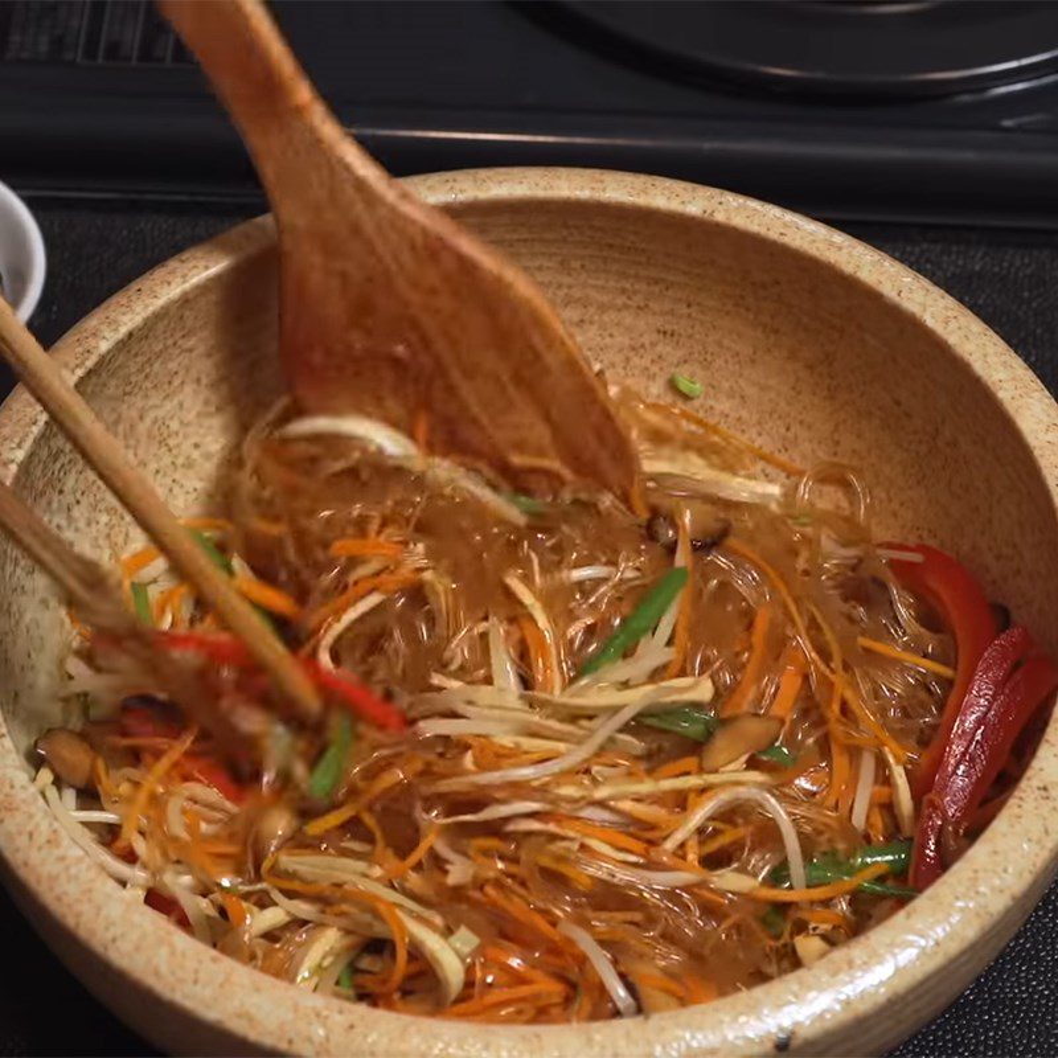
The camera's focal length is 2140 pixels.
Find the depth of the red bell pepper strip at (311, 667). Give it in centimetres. 48.0
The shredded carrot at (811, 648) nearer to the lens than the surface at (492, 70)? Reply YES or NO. YES
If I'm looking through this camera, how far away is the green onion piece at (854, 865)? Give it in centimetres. 51.1
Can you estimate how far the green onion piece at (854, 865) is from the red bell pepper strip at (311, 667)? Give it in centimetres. 14.0
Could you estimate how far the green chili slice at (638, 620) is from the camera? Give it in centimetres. 54.1
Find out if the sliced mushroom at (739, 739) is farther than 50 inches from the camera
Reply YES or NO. NO
